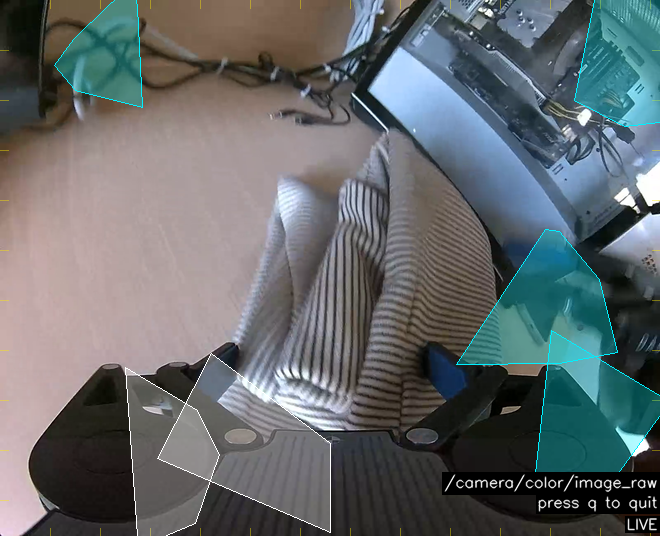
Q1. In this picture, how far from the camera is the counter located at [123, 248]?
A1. about 16.1 cm

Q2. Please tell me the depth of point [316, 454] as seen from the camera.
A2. about 5.8 cm

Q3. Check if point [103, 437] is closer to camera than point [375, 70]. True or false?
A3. true

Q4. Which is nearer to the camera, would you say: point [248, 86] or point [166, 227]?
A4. point [166, 227]

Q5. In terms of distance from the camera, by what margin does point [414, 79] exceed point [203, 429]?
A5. about 25.6 cm

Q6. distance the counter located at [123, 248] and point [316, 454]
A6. about 17.1 cm

